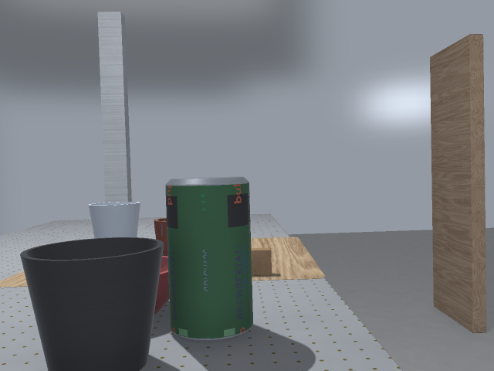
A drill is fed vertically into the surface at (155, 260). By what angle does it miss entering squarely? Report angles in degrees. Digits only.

80

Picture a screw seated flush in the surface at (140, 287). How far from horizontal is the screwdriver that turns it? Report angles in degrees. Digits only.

10

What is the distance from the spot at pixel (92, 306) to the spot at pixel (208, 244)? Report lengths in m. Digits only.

0.09

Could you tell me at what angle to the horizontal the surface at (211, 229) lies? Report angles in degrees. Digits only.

90

